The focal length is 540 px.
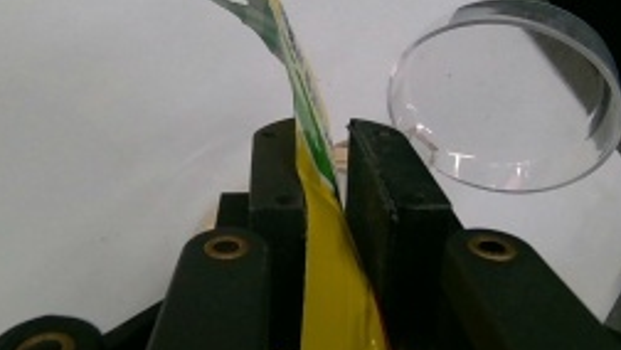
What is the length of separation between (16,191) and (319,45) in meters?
0.20

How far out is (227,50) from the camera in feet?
1.03

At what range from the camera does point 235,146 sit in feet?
1.00

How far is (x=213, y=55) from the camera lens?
308 millimetres

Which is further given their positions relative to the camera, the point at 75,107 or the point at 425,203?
the point at 75,107

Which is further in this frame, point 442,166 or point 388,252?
point 442,166

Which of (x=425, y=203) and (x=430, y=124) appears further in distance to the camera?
(x=430, y=124)

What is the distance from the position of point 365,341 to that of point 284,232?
0.02m

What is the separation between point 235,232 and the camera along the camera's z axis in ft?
0.26

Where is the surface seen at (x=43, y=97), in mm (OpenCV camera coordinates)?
(-136, -39, 261)

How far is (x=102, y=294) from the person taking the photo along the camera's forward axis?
25.7cm

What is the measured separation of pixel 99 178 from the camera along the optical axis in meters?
0.27

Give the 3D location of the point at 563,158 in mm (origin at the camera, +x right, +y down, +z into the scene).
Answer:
(94, -6, 206)

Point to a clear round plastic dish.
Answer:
[508, 94]

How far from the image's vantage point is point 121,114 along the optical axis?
0.28 m

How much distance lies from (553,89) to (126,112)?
202 millimetres

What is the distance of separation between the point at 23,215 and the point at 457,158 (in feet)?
0.66

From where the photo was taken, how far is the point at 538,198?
403 millimetres
